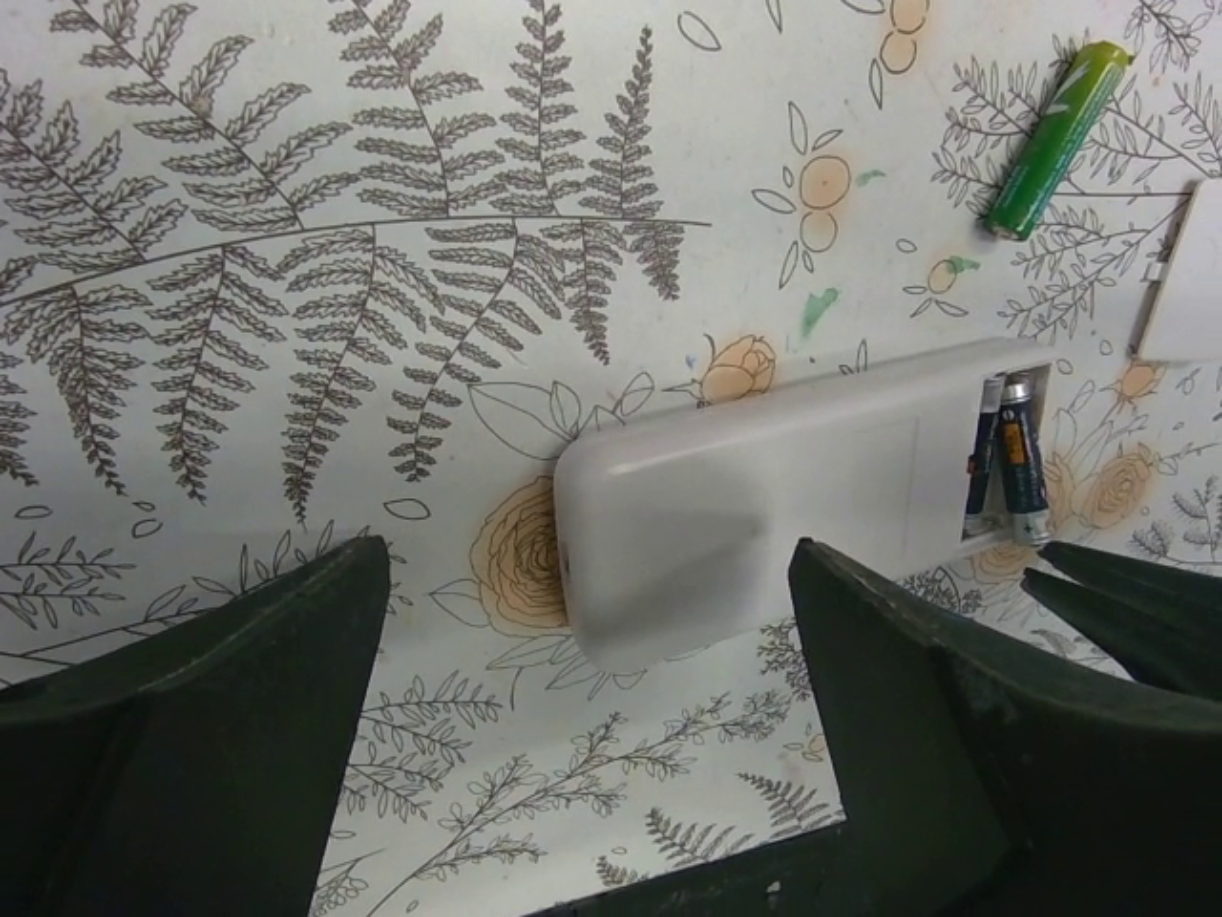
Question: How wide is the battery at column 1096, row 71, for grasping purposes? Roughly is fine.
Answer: 10 mm

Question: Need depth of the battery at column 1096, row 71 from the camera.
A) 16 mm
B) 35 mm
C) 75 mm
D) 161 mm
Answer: D) 161 mm

